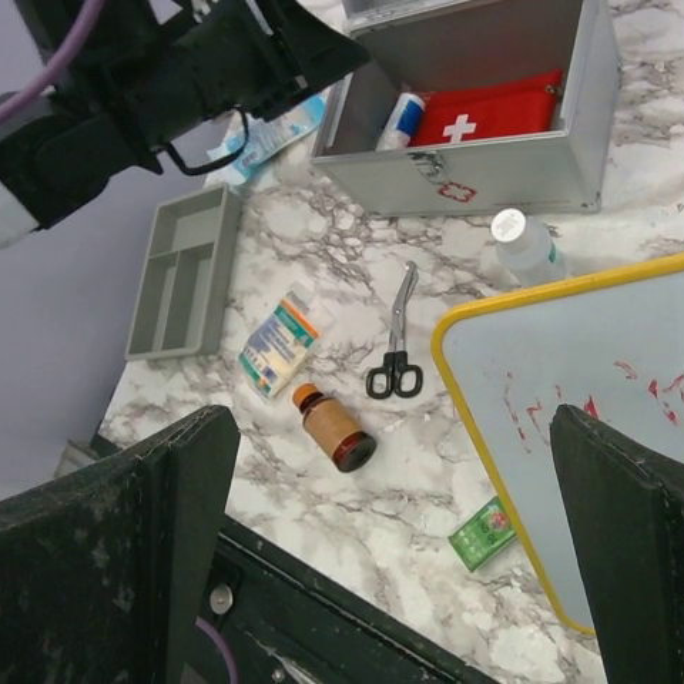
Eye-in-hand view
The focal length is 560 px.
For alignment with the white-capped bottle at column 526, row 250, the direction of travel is right.
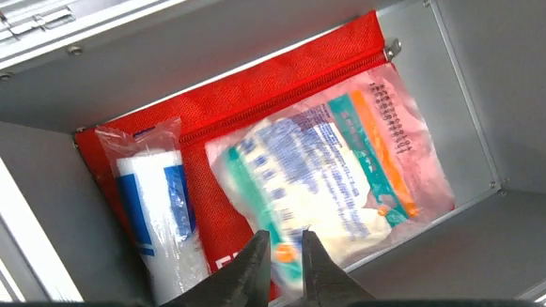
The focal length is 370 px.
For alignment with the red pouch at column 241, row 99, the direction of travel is left.
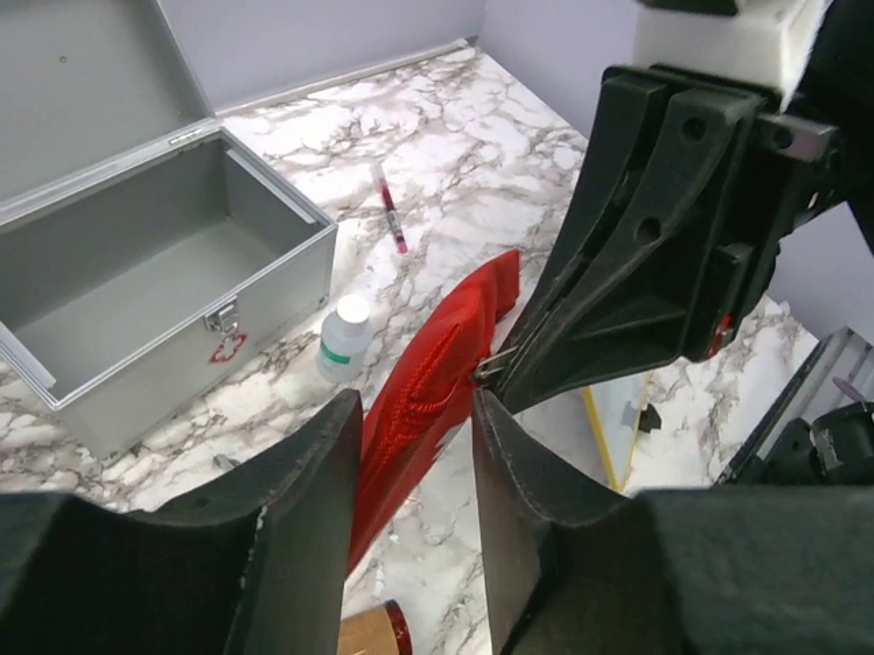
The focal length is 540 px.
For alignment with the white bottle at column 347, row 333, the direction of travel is left.
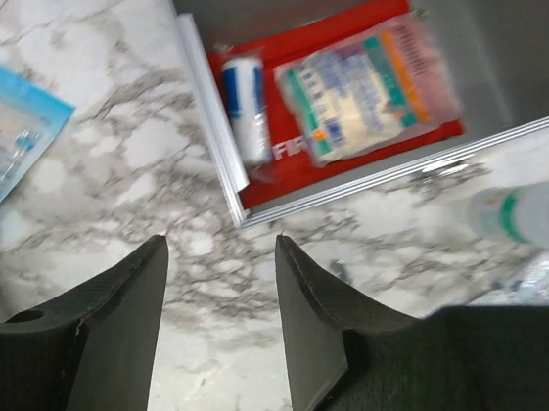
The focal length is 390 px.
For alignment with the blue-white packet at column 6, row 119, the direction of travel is left.
